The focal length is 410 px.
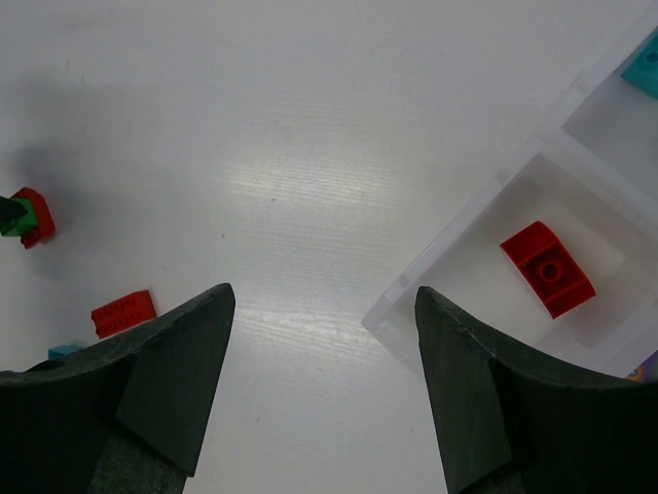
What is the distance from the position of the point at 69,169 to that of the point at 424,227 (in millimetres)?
394

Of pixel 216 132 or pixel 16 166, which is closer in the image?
pixel 216 132

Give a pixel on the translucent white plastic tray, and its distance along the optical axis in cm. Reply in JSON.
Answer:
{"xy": [463, 221], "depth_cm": 24.8}

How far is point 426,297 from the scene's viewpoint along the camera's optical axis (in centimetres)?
13.2

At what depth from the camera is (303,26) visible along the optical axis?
35.8 cm

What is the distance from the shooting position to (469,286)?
0.319 metres

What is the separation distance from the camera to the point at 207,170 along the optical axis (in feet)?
1.285

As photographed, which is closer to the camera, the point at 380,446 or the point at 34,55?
the point at 380,446

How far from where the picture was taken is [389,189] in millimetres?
339

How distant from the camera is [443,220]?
32.6cm

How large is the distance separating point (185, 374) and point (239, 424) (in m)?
0.319

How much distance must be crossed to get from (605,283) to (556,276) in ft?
0.184

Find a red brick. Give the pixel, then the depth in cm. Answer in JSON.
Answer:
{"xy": [548, 270], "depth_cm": 26.8}

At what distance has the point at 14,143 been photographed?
0.470m

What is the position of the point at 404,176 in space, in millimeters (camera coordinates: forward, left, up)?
(334, -56, 57)

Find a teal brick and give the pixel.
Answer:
(646, 64)

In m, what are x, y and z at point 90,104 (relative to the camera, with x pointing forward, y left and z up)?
(0.435, 0.268, 0.153)

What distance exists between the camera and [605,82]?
0.288 m

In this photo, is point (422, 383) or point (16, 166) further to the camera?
point (16, 166)

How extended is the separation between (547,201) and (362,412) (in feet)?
0.752
